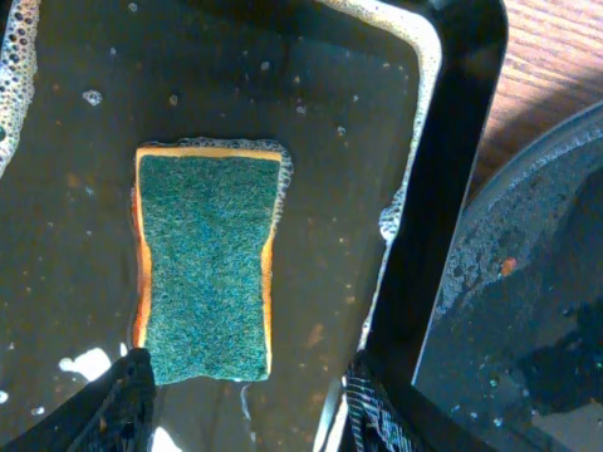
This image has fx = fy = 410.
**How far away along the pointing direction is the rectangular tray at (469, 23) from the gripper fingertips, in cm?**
Something like 10.8 cm.

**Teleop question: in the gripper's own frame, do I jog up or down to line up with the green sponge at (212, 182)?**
It's up in the gripper's frame.

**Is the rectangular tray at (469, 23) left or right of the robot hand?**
I'm going with right.

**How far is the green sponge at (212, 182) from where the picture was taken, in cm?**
14.7 cm.

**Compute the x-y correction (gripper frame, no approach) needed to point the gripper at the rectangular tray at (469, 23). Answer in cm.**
Move 8.7 cm right and 7.4 cm up.

